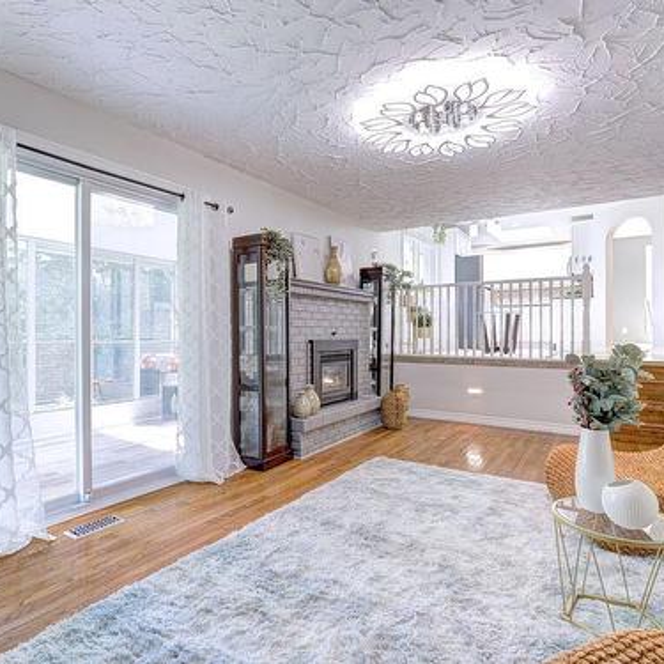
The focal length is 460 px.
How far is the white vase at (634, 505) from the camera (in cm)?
167.6
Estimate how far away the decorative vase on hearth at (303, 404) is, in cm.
441.8
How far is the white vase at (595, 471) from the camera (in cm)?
194.1
